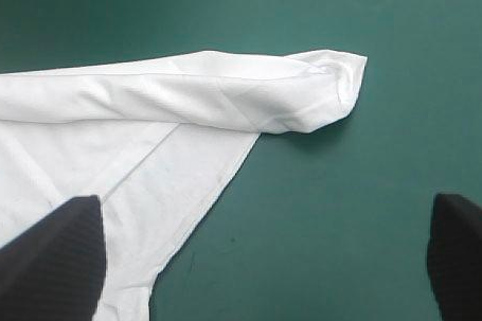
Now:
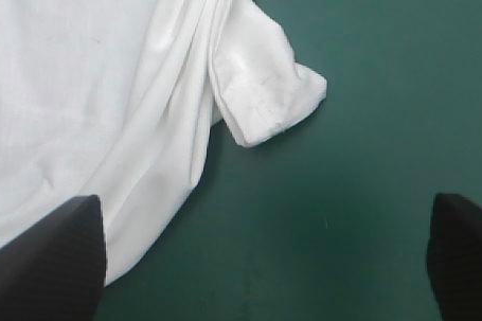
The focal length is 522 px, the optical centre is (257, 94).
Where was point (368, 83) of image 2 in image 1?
[328, 246]
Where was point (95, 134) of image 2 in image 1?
[126, 280]
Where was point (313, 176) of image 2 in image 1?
[288, 318]
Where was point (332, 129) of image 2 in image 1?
[302, 281]
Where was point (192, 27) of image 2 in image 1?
[204, 200]
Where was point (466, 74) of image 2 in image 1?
[397, 243]
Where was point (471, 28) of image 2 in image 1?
[399, 209]
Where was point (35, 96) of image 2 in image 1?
hidden
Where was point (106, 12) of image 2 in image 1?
[141, 186]
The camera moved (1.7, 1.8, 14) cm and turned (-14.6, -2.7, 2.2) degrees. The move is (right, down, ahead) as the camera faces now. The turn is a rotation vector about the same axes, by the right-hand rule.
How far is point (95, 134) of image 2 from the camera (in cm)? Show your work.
Match in image 1: (126, 280)
Lens distortion: small
Corrected for the turn = (126, 280) rotated by (14.6, 2.7, -2.2) degrees = (163, 143)
Parallax in x = 163 - 95 = 68 px
Pixels from centre = 163 - 257 = -94 px
Depth = (focal length * move right - pixels from centre * move ahead) / parallax = (522 * 1.7 - (-94) * 14) / 68 = (887.4 - (-1316)) / 68 = 2203.4 / 68 = 32.4 cm
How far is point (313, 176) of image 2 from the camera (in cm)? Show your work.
Match in image 1: (288, 318)
Lens distortion: small
Corrected for the turn = (288, 318) rotated by (14.6, 2.7, -2.2) degrees = (315, 172)
Parallax in y = 172 - 176 = -4 px, too small to triangulate
Depth by eye: about 30.8 cm
